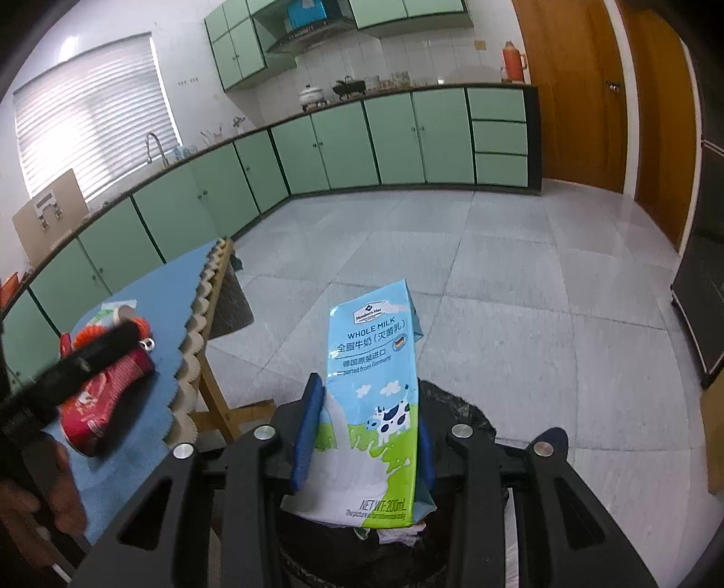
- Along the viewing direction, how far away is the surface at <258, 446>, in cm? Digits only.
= 7.1
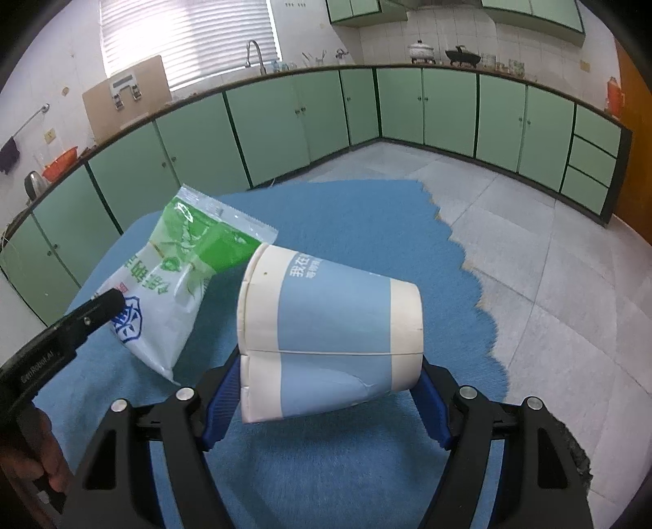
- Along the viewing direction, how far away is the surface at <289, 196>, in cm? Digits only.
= 32.3
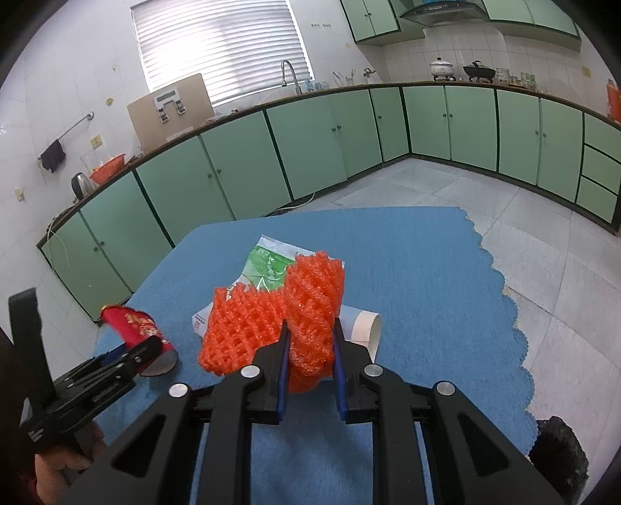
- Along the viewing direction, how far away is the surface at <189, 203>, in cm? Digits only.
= 127.7
